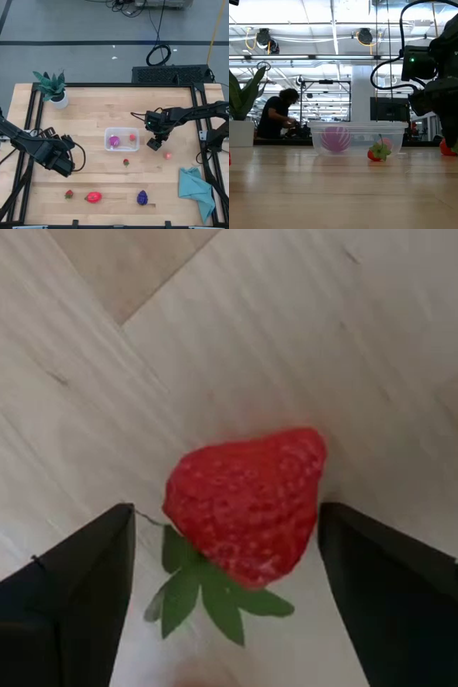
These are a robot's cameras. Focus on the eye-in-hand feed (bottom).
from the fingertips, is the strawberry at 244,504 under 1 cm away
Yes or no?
No.
